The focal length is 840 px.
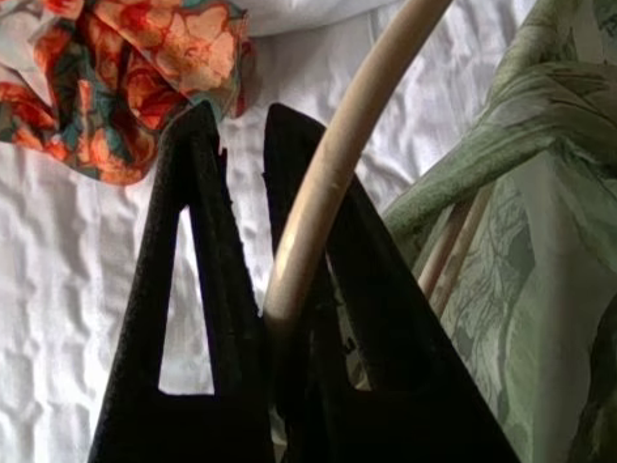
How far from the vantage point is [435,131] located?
0.826 m

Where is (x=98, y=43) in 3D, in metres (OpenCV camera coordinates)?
(-0.223, -0.198, 0.858)

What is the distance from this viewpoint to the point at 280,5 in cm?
86.9

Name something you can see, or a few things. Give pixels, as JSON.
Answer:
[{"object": "hanger", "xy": [375, 84]}]

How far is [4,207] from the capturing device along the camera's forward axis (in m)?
0.941

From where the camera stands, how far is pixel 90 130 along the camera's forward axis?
883 millimetres

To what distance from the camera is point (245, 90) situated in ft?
2.999

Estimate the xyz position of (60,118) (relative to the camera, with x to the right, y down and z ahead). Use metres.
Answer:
(-0.278, -0.126, 0.908)

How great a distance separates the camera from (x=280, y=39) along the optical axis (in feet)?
3.030

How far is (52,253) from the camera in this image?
899 millimetres

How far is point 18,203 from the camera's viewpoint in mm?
937

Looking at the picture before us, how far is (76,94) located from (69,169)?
0.333 ft

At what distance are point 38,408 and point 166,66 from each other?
37.1 centimetres
